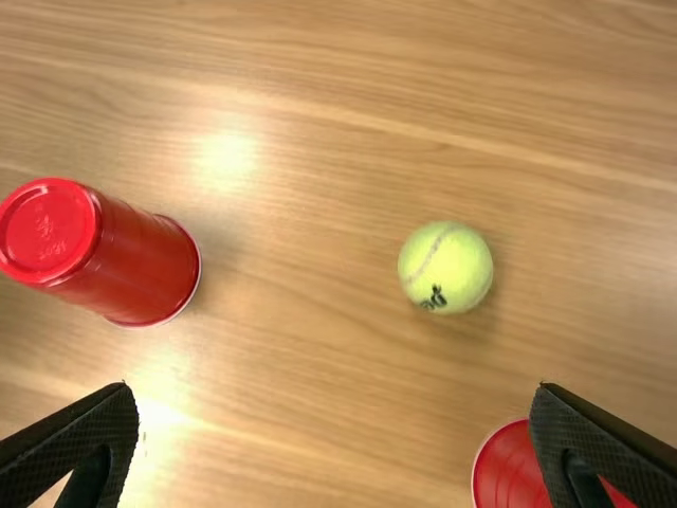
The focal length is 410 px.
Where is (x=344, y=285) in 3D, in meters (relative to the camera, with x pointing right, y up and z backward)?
(0.010, -0.023, -0.323)

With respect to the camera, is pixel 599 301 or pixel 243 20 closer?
pixel 599 301

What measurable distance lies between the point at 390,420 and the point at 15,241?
26.2 centimetres

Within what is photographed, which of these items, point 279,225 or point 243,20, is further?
point 243,20

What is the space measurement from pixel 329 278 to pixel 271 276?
46 mm

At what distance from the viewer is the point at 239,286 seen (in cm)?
32.5

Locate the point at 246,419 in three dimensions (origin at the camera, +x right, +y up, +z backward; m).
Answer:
(-0.063, -0.121, -0.302)

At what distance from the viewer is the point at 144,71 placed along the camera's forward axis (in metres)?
0.375

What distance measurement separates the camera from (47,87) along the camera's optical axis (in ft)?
1.230

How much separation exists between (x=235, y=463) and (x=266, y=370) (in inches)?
2.68

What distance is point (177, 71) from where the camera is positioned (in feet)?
1.225

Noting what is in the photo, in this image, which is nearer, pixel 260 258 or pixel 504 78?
pixel 260 258

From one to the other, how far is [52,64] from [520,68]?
1.412 feet

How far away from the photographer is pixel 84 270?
0.221 m

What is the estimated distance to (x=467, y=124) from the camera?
0.350 m

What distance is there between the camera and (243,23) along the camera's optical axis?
38.2 centimetres

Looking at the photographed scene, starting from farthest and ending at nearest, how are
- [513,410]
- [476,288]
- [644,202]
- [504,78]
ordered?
1. [504,78]
2. [644,202]
3. [513,410]
4. [476,288]

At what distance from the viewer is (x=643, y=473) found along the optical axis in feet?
0.200

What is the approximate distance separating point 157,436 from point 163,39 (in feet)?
1.141

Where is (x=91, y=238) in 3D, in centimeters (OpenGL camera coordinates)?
(-12.8, 0.9, -21.7)

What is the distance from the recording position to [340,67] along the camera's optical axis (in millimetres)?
368

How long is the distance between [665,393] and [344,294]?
245 millimetres

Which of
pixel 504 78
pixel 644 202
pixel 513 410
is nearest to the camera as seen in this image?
pixel 513 410
